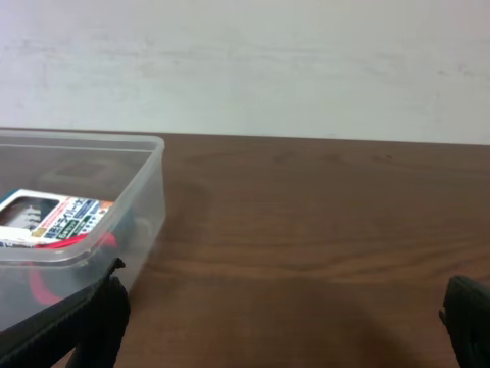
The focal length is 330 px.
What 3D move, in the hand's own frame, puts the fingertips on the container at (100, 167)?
Left 20.7 centimetres; down 6.7 centimetres; forward 27.1 centimetres
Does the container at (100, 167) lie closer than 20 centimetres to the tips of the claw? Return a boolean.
False
